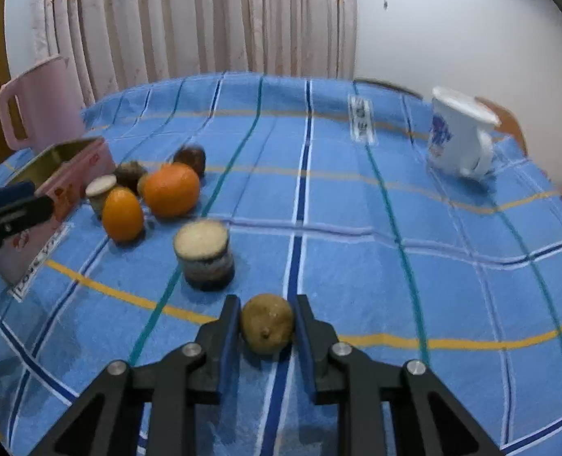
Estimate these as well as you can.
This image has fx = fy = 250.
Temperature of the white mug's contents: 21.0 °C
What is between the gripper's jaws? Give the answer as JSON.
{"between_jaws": "a small round brown object"}
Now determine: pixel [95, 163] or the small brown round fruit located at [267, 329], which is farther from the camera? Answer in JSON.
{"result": "pixel [95, 163]"}
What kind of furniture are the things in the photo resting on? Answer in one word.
Table
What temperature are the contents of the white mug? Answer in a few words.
21.0 °C
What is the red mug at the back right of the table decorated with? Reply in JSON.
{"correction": "The mug at the back right is white, not red", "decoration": "a blue pattern"}
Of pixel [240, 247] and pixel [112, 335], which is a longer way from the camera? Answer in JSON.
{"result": "pixel [240, 247]"}
